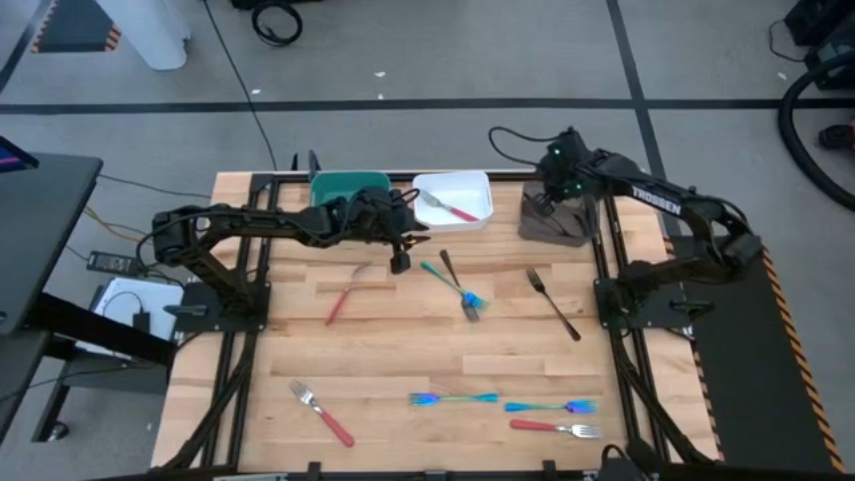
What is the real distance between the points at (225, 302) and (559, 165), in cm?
77.7
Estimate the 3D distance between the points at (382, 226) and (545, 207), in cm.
37.2
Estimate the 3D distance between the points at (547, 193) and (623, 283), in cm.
25.8
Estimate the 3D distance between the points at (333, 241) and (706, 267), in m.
0.655
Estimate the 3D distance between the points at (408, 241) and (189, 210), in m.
0.410
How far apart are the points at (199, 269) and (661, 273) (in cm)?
87.3
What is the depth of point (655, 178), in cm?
75.1
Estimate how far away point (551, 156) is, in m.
0.946
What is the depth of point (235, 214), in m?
0.706
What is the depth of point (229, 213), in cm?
69.9
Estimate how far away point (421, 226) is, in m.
0.952
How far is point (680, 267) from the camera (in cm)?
77.7
